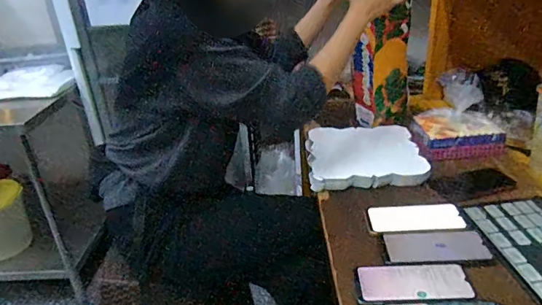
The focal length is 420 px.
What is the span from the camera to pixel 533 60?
106.1cm

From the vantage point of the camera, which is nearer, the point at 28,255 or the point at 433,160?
the point at 433,160

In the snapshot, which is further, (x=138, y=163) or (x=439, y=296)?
(x=138, y=163)

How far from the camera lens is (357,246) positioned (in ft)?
2.346

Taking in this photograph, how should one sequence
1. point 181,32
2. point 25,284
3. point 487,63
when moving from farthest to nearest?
point 25,284 → point 487,63 → point 181,32

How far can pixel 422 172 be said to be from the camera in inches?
33.88

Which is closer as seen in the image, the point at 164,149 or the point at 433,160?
the point at 164,149

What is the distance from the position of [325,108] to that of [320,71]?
0.468 m

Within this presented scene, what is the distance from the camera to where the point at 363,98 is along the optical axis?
1.066 meters

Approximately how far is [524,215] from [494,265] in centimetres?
15.4

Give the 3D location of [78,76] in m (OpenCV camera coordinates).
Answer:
(-0.716, -0.280, 1.574)

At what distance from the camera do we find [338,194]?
86.2cm

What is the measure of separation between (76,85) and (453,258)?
1.420m

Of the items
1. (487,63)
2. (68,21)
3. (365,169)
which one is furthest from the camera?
(68,21)

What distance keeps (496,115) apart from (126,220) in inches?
35.02

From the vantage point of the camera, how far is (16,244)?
67.01 inches

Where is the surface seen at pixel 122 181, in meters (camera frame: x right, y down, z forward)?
(-0.303, 0.059, 0.862)

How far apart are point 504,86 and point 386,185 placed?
1.587ft

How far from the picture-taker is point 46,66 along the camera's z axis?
5.554 ft

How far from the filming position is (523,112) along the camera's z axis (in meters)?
1.027

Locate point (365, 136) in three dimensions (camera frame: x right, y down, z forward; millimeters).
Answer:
(232, -40, 1042)

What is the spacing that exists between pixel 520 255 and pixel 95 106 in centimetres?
149.5

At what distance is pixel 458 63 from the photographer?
3.876 feet
